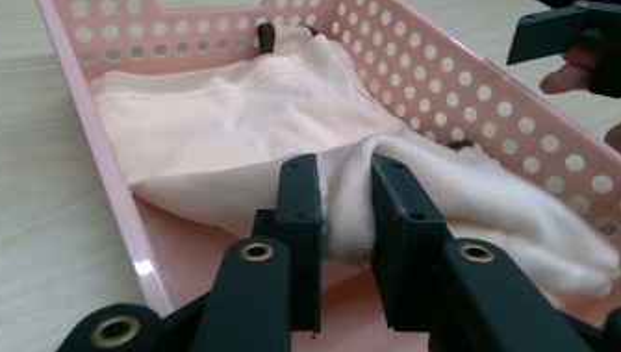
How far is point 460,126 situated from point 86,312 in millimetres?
221

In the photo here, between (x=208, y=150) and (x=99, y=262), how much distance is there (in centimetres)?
8.2

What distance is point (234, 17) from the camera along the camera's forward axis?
0.283m

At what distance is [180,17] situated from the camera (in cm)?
26.2

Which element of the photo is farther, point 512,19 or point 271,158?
point 512,19

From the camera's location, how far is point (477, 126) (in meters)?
0.240

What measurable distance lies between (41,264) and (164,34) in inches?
6.34

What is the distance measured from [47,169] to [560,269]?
0.244 metres

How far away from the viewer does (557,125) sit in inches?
8.01

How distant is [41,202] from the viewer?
195 mm

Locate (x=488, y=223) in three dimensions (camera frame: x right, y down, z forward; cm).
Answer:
(5.6, 1.5, 12.9)

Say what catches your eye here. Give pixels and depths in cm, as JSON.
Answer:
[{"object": "peach cloth", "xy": [228, 128], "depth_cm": 25.2}]

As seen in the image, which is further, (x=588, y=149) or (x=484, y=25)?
(x=484, y=25)

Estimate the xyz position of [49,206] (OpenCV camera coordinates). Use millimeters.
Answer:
(-128, 15, 195)

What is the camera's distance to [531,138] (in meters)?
0.215

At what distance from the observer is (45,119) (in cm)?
23.3

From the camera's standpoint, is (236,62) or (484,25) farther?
(484,25)

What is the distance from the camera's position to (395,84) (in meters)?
0.285
